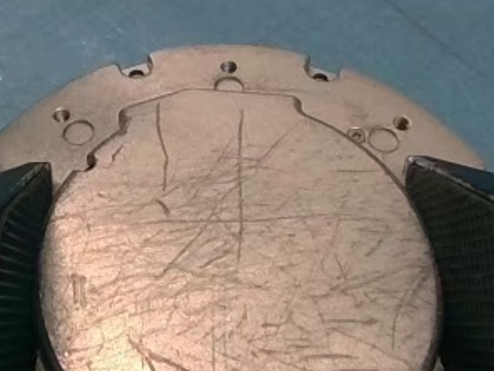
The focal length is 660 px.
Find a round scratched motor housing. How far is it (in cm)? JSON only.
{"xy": [241, 296], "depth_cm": 8.8}
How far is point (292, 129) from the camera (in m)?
0.107
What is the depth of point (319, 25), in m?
0.191
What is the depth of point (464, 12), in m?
0.191
